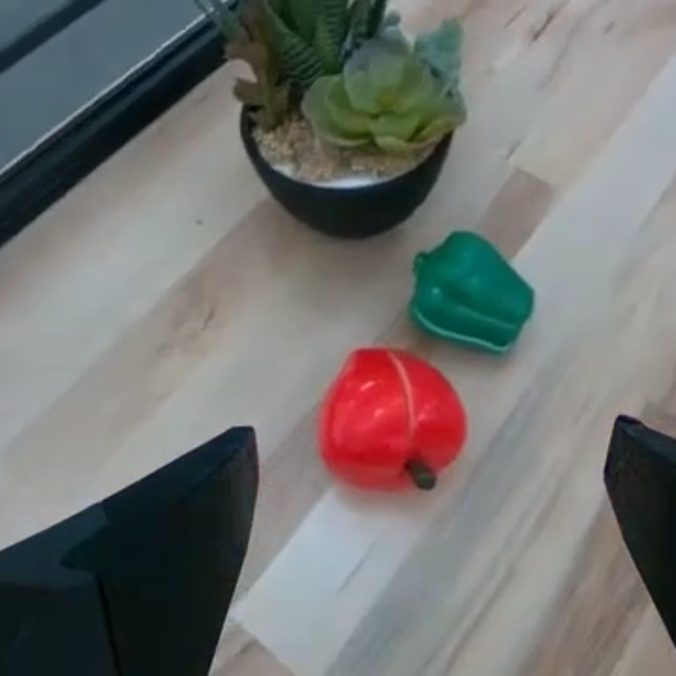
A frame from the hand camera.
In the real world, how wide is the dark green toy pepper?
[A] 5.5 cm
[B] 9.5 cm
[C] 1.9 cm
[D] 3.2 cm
[A] 5.5 cm

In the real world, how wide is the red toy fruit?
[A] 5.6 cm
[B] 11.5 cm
[A] 5.6 cm

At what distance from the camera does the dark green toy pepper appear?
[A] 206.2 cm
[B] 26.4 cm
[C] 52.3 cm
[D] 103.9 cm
[B] 26.4 cm

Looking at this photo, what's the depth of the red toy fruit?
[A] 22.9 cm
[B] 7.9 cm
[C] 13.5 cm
[A] 22.9 cm

